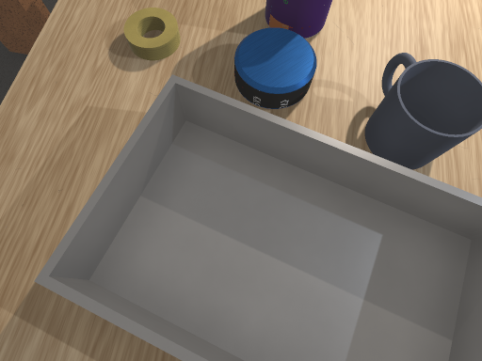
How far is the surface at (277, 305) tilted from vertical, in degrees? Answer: Around 90 degrees
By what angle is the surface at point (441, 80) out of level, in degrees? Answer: Around 89 degrees
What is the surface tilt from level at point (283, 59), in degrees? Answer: Around 0 degrees
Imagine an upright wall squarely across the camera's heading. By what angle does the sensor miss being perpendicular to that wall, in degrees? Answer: Around 20 degrees
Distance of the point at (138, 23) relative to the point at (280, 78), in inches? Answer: Around 7.0 in
